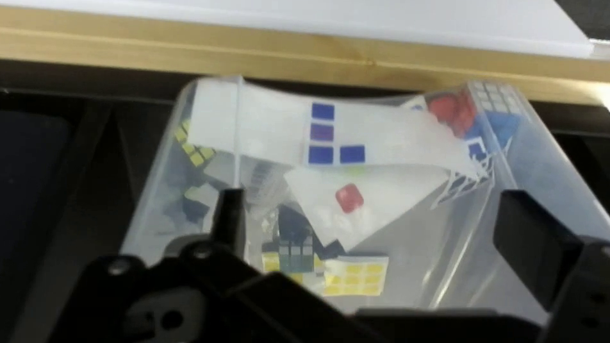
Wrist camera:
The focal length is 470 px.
For this image, determine the depth of the surface at (198, 310).
Answer: approximately 0.115 m
Distance, the surface at (488, 34) to the surface at (569, 25)?
Answer: approximately 0.087 m
what is distance of the surface at (488, 34) to the camera
Answer: approximately 0.395 m
